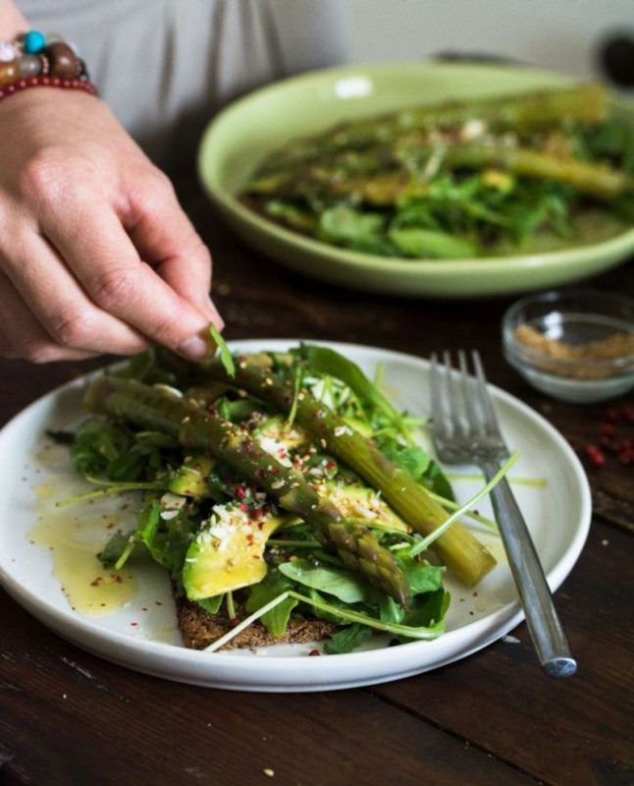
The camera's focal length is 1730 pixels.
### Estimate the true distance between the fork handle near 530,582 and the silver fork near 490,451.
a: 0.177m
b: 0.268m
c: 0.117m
c

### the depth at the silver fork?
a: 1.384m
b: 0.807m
b

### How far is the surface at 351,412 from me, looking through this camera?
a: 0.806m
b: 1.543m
a

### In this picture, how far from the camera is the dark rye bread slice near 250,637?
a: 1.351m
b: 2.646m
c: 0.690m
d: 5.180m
c

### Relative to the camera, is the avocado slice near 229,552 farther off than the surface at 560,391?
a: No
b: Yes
a

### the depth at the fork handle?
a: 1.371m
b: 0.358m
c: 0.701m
c

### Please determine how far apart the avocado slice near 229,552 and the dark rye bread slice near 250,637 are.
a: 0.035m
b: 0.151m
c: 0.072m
a

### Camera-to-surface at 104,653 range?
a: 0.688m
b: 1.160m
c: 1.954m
a

